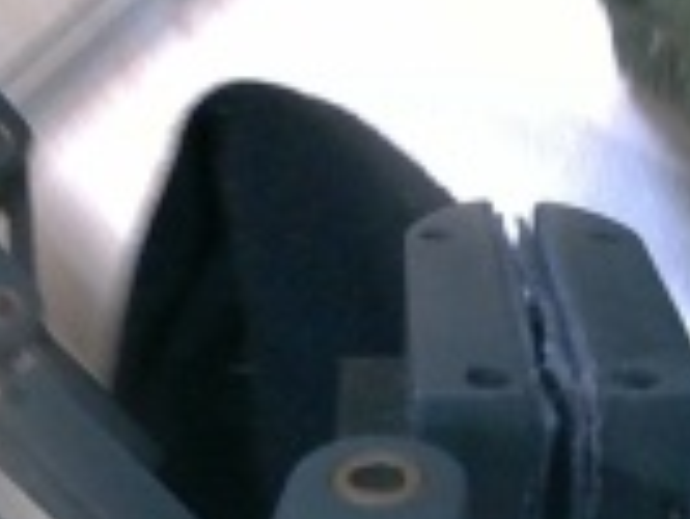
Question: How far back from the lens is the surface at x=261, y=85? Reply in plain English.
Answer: The image puts the surface at x=261, y=85 at a depth of 21.1 cm.

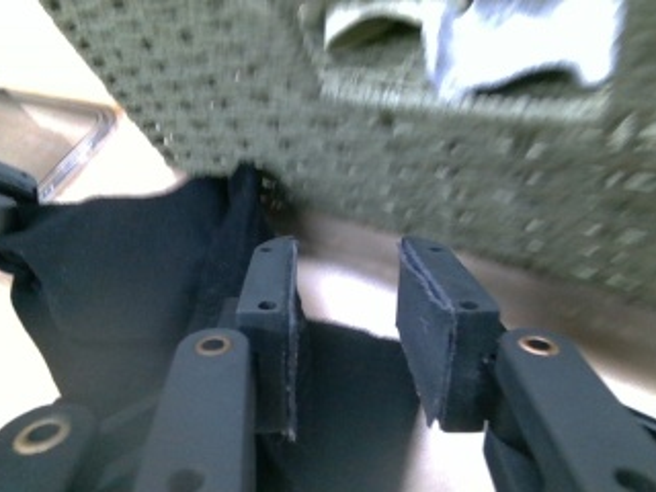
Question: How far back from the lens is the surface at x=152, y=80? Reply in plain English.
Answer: The image puts the surface at x=152, y=80 at a depth of 19.9 cm.

